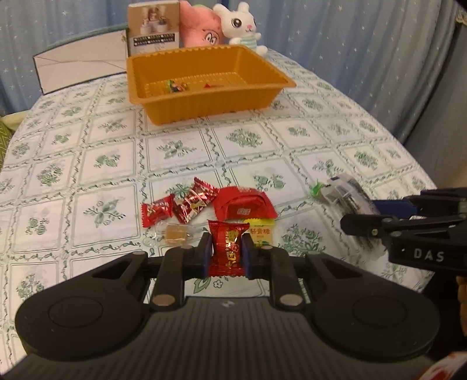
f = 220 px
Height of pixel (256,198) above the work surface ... 0.03 meters
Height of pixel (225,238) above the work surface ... 0.07 meters
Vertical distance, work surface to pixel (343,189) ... 0.07 meters
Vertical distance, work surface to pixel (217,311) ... 0.13 meters
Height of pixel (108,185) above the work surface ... 0.00 meters
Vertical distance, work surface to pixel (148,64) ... 0.05 meters
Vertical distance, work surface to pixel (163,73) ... 0.02 meters
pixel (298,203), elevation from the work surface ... 0.00 meters
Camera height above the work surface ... 0.20 meters
